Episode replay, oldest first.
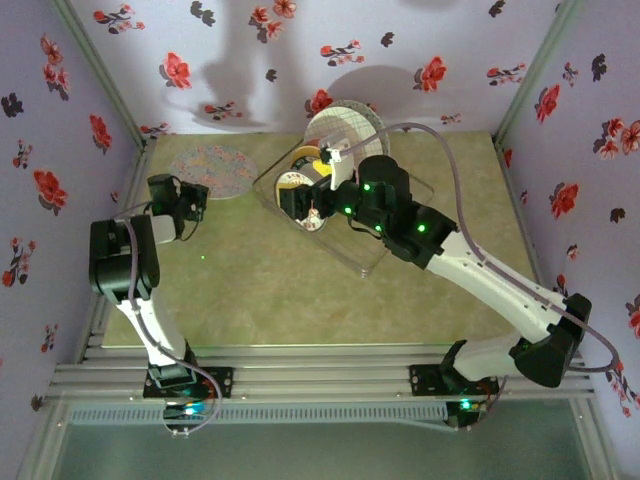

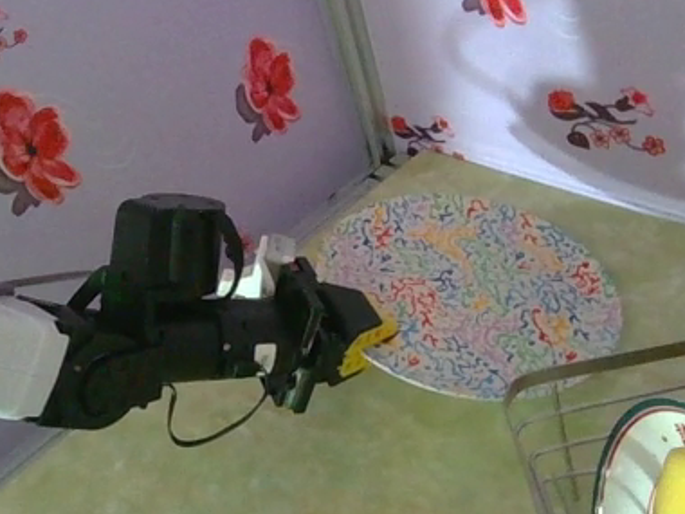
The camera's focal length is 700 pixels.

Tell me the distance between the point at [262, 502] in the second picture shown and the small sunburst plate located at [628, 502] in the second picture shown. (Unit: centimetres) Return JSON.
{"answer_cm": 26.7}
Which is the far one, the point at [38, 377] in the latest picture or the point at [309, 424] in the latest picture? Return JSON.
{"answer": "point at [309, 424] in the latest picture"}
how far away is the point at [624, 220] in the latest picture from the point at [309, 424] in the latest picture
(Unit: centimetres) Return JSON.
{"answer_cm": 35.6}
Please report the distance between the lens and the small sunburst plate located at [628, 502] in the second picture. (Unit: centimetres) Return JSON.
{"answer_cm": 41.0}
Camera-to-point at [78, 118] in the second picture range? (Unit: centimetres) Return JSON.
{"answer_cm": 64.7}
